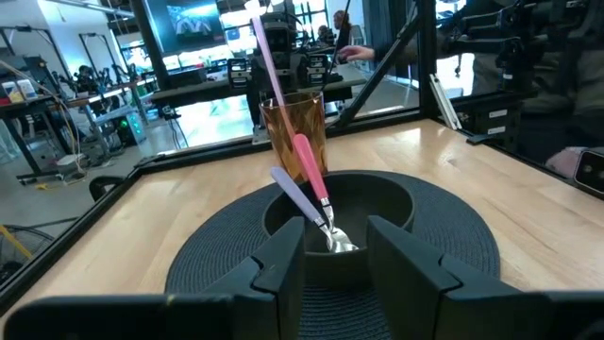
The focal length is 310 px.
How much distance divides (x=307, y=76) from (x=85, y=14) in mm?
6104

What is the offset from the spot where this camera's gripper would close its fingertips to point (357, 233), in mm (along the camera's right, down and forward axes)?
(50, 50, 238)

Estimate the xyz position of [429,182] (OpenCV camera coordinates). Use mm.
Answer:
(190, 15, 461)

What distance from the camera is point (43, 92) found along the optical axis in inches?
146.66

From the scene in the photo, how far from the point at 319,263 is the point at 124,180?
60.0 centimetres

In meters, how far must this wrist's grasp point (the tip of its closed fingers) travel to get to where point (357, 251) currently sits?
0.136

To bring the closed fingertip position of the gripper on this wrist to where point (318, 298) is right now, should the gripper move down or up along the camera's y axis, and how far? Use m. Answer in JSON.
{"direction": "down", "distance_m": 0.104}

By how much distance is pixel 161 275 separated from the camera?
378 millimetres

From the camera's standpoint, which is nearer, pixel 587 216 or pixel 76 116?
pixel 587 216

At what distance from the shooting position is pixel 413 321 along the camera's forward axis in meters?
0.070

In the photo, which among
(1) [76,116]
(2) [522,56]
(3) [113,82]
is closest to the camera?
(2) [522,56]

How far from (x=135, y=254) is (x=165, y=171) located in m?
0.356

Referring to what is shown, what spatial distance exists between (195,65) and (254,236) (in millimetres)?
1073

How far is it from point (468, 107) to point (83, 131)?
5136 millimetres

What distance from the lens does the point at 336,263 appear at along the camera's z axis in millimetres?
244

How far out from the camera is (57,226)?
262.0cm

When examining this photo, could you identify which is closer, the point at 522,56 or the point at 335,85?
the point at 522,56

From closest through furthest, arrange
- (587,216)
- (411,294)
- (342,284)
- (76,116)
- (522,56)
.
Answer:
1. (411,294)
2. (342,284)
3. (587,216)
4. (522,56)
5. (76,116)

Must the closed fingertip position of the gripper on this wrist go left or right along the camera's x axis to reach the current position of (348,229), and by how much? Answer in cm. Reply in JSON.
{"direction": "right", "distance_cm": 4.1}

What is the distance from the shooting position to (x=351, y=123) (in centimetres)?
77.4

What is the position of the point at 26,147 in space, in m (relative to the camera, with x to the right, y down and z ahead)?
(-3.571, -0.322, 3.889)

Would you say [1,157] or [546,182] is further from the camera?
[1,157]

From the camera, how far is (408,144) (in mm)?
628

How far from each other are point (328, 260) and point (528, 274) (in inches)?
7.67

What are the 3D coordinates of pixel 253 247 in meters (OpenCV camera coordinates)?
(-0.065, 0.096, 0.390)

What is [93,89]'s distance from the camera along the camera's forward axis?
4.463 metres

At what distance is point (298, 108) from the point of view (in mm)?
397
